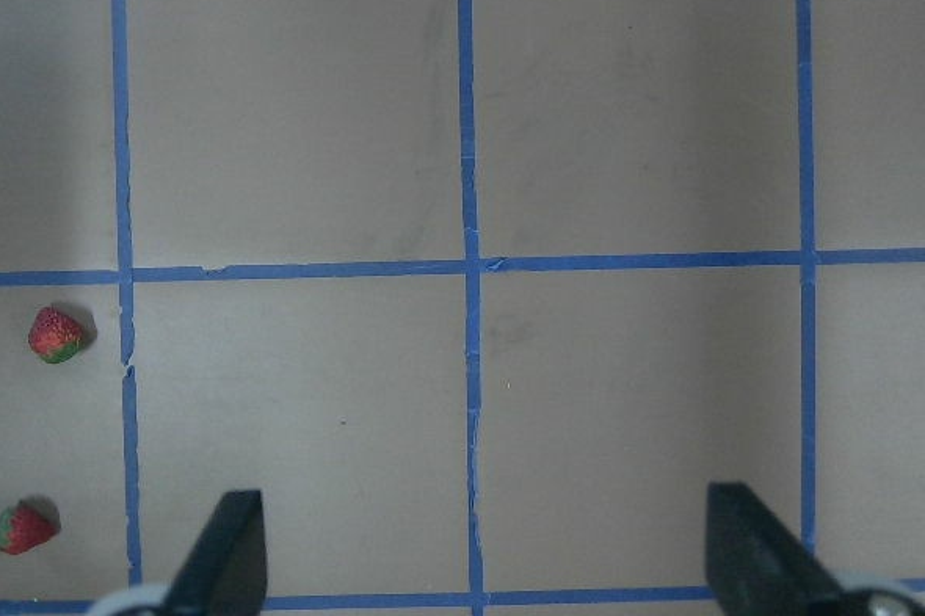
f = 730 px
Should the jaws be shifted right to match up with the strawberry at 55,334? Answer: Nope.
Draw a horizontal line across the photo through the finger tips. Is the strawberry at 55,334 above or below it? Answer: Above.
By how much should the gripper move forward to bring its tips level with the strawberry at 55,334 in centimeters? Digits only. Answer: 31.9
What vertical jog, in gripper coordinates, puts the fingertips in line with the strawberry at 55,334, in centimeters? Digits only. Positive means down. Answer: 3.7
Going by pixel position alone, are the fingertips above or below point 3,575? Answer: Above.
